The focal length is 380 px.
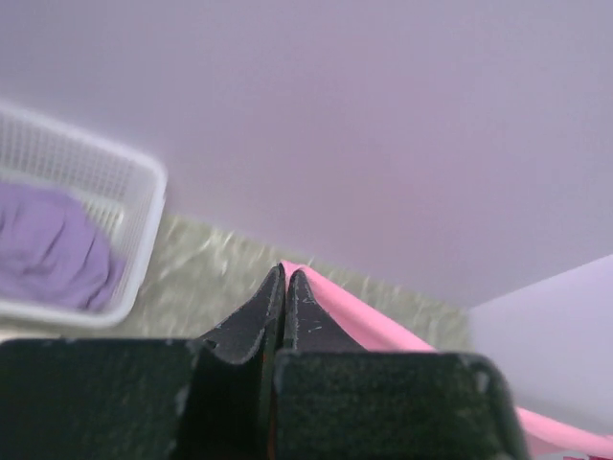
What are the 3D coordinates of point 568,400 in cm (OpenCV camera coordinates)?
(53.2, 33.8, 74.8)

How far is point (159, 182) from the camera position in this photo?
1.842 feet

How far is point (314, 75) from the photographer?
18.02 inches

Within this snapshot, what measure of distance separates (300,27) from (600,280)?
30.88 inches

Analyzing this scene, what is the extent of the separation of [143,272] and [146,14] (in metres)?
0.303

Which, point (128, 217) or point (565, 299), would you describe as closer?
point (128, 217)

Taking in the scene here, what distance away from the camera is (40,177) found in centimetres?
55.8

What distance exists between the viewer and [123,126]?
528mm

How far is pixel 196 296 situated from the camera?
62.0 centimetres

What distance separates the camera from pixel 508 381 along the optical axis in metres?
0.859

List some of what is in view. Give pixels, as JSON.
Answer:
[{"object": "pink t-shirt", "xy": [354, 316]}]

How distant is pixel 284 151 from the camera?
22.02 inches

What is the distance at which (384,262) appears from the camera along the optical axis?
2.654ft

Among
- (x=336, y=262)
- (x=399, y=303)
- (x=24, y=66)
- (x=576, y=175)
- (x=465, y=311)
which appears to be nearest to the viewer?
(x=24, y=66)

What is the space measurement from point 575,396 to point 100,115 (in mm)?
983

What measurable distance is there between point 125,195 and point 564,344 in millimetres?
909

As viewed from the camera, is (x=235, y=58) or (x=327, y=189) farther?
(x=327, y=189)

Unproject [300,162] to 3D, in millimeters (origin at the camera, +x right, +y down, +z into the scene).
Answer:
(-7, -108, 577)
